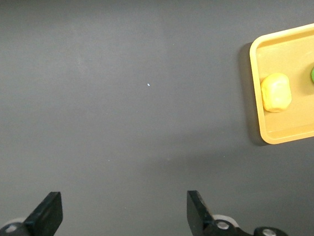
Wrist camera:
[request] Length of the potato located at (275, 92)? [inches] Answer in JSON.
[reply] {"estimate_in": 3.5}
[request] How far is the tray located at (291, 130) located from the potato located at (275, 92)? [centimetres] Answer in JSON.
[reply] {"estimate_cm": 13.2}
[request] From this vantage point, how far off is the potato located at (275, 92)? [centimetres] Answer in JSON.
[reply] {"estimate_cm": 48.4}
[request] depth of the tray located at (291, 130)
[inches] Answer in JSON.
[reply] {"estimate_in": 21.3}
